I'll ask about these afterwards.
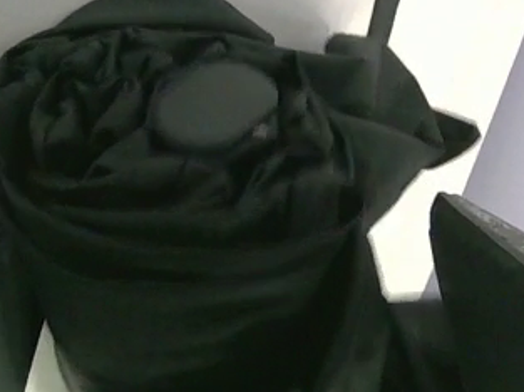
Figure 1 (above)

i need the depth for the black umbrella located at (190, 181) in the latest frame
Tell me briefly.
It's roughly 4.1 in from the lens.
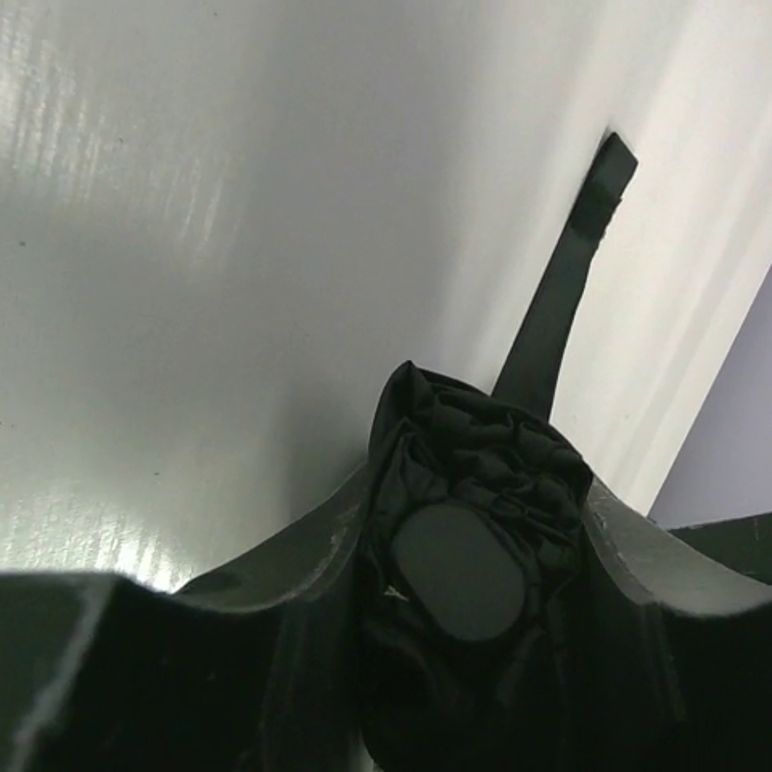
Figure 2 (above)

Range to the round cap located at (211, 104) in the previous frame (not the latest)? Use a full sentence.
The round cap located at (211, 104) in the previous frame (not the latest) sits about 4.4 in away.
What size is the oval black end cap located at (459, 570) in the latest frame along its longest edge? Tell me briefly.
0.9 in or so.
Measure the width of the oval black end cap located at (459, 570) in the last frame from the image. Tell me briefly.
I'd estimate 0.6 in.
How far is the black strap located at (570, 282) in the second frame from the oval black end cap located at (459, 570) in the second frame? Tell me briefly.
Looks like 6.6 in.
